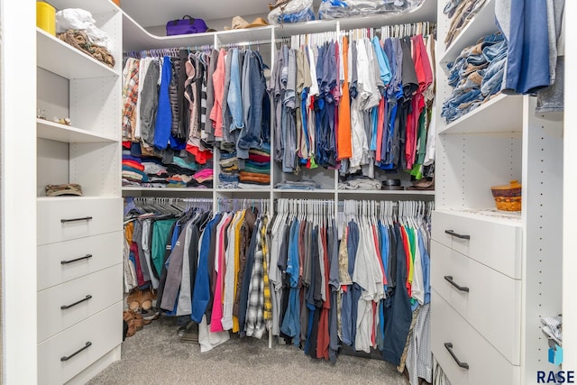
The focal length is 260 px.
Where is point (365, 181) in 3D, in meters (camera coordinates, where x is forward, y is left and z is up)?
(1.83, -0.54, 0.08)

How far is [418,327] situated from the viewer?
1.51 meters

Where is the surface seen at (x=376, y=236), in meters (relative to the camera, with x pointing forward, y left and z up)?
(1.59, -0.54, -0.27)

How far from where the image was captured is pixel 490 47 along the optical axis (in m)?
0.97

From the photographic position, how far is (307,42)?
1.80 meters

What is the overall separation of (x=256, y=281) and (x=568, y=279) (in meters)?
1.42

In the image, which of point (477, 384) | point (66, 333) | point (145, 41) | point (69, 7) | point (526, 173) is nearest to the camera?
point (526, 173)

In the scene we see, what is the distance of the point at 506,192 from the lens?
1141mm

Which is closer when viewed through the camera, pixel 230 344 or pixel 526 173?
pixel 526 173

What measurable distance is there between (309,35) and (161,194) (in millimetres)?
1833

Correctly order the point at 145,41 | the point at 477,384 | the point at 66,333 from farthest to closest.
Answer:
the point at 145,41, the point at 66,333, the point at 477,384

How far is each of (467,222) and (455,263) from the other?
0.22 m

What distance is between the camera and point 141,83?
187 centimetres

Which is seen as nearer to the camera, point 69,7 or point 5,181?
point 5,181

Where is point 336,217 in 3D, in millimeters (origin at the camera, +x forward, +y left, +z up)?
(1769, -328, -172)

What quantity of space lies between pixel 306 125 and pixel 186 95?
0.88 m

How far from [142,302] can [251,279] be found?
3.41ft

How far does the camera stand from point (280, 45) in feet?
6.42

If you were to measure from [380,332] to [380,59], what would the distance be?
5.42 ft

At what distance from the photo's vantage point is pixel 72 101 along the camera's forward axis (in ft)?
5.70

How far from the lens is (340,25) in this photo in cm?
180

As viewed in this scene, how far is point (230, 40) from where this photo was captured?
6.58 feet

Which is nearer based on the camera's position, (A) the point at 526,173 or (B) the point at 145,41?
(A) the point at 526,173
